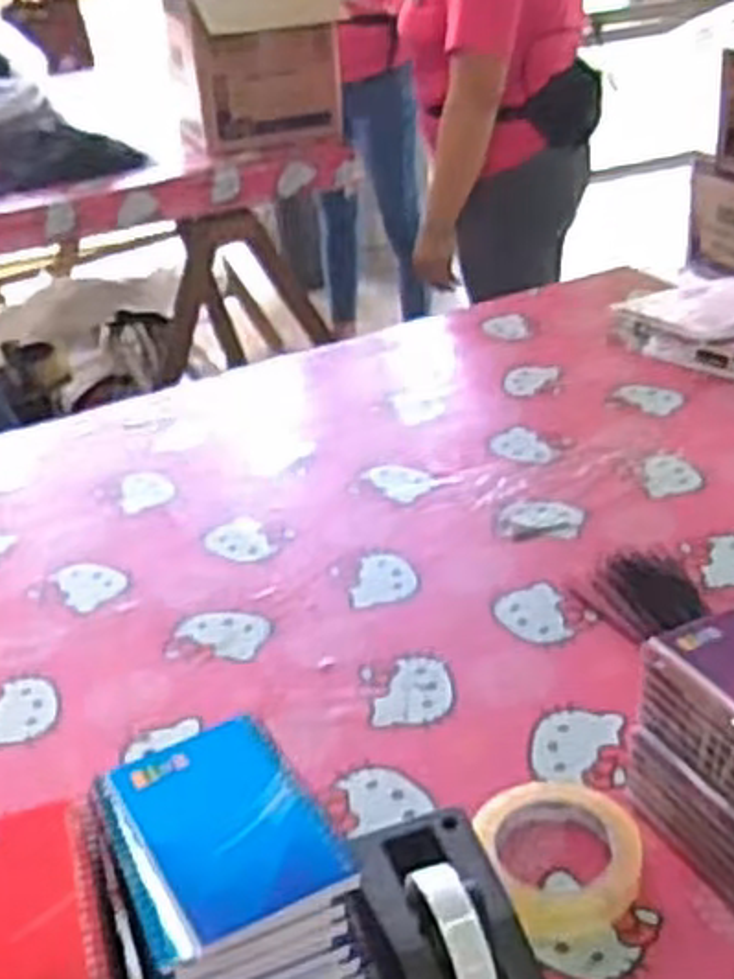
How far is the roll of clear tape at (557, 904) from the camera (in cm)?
75.3
